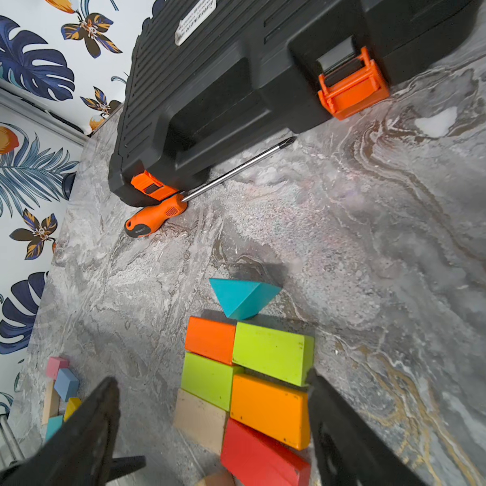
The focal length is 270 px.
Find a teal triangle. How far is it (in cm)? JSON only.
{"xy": [244, 297], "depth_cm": 20.9}
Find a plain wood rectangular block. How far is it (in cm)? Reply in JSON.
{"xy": [201, 419], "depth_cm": 22.5}
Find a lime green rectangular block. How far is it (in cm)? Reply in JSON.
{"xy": [276, 353], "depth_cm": 19.4}
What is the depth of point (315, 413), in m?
0.09
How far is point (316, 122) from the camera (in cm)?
23.1
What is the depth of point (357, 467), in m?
0.07
